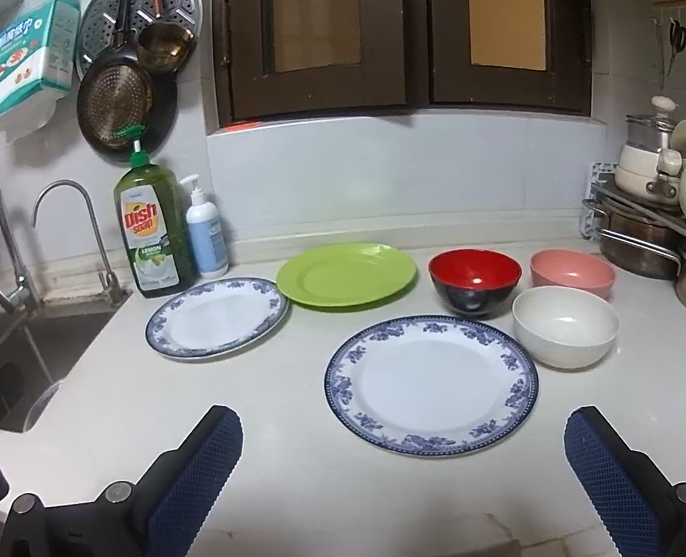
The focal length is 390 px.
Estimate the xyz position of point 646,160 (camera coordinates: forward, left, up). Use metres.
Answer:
(0.486, -0.488, 0.204)

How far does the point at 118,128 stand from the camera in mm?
581

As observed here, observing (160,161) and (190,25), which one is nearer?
(190,25)

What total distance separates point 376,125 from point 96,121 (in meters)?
0.52

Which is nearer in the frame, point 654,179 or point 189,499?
point 189,499

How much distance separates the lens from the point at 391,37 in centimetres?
53.4

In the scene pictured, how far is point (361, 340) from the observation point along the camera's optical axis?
0.45 metres

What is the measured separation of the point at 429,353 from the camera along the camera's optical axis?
43.1 cm

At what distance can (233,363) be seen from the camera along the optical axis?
0.46 meters

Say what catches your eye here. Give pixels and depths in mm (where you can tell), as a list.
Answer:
- smooth green plate (347, 275): 634 mm
- counter (622, 427)

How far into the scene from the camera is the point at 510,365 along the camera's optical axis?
38.3 cm

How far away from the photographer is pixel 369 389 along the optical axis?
391mm

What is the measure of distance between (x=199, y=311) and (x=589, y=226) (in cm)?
73.8

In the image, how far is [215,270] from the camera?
2.231 ft

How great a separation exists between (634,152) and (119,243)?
985 millimetres

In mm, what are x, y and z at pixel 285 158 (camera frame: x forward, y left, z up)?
(663, 105, 207)

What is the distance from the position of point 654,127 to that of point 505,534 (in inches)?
25.75

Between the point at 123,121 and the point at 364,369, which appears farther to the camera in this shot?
the point at 123,121
